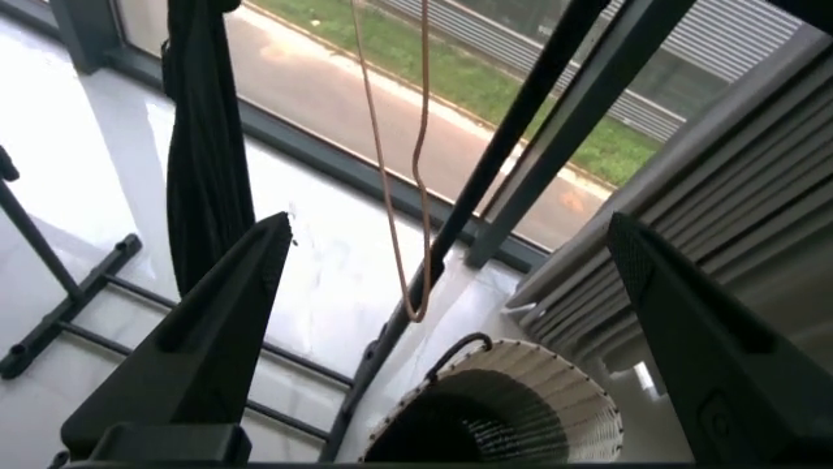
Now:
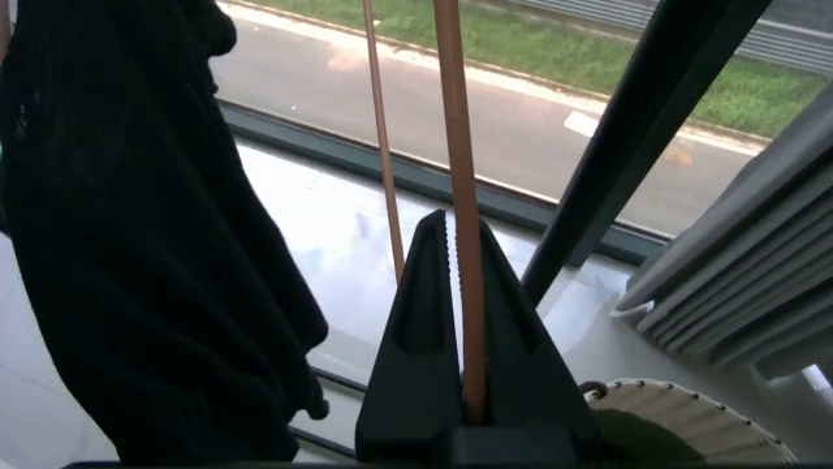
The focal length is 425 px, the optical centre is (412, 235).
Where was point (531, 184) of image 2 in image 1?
[447, 193]
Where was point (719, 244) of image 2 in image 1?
[586, 252]
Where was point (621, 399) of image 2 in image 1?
[502, 360]
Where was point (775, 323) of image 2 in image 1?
[619, 321]
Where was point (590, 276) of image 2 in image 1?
[488, 277]
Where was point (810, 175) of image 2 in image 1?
[647, 203]
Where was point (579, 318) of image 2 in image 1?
[476, 312]
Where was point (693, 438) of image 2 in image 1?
[551, 398]
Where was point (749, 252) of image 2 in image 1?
[605, 260]
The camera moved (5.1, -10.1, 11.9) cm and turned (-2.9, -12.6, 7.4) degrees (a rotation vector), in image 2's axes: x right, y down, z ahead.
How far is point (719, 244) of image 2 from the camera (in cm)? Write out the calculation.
In image 1: (586, 252)
Lens distortion: small
Corrected for the turn = (586, 252) rotated by (2.9, 12.6, -7.4) degrees = (707, 199)
Parallax in y = 199 − 244 = -45 px
Pixels from centre = 199 − 235 = -36 px
Depth = (focal length × move down − pixels from centre × move ahead) ÷ parallax = (425 × (-10.1) − (-36) × 11.9) ÷ (-45) = (-4292.5 − (-428.4)) ÷ (-45) = -3864.1 ÷ (-45) = 85.9 cm
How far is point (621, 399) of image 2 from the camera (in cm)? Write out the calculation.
In image 1: (502, 360)
Lens distortion: small
Corrected for the turn = (502, 360) rotated by (2.9, 12.6, -7.4) degrees = (620, 326)
Parallax in y = 326 − 399 = -73 px
Pixels from centre = 326 − 235 = 91 px
Depth = (focal length × move down − pixels from centre × move ahead) ÷ parallax = (425 × (-10.1) − 91 × 11.9) ÷ (-73) = (-4292.5 − 1082.9) ÷ (-73) = -5375.4 ÷ (-73) = 73.6 cm
